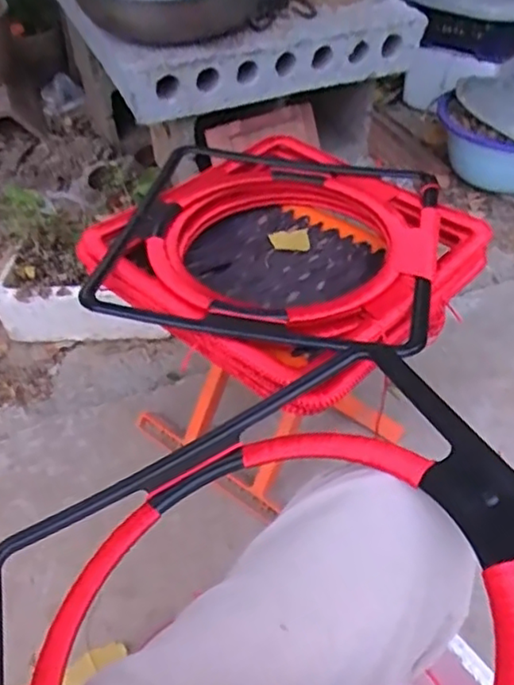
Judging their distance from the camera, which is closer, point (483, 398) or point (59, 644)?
point (59, 644)

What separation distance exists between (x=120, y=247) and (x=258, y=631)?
0.453m

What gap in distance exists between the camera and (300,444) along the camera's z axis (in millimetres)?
417

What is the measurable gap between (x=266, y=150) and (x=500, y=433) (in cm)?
54.3

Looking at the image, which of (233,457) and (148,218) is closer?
(233,457)

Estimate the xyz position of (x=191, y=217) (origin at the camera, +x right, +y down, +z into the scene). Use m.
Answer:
(-0.075, -0.143, 0.734)

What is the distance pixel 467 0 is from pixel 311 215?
109.7 centimetres

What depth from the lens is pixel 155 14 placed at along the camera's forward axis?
90.7 cm

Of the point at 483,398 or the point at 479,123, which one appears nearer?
the point at 483,398

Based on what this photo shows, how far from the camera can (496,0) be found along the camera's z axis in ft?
4.916

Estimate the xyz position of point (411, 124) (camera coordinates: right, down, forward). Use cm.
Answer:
(39.4, -55.4, 163.1)

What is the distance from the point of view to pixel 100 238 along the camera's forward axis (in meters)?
0.687

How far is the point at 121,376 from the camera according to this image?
104.6 centimetres

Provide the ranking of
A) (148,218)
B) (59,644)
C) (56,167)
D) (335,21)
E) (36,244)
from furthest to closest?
(56,167)
(36,244)
(335,21)
(148,218)
(59,644)

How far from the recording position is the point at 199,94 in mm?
933

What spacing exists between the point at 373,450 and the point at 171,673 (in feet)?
0.558

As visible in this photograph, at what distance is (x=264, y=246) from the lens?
74.3 centimetres

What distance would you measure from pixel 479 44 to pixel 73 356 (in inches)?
47.57

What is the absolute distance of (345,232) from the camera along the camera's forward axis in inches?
30.10

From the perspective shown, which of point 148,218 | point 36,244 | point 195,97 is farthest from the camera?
point 36,244

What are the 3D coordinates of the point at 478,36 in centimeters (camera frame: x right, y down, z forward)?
(52.6, -72.5, 152.9)

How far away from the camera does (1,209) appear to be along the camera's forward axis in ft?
3.979

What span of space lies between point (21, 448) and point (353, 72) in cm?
77.4
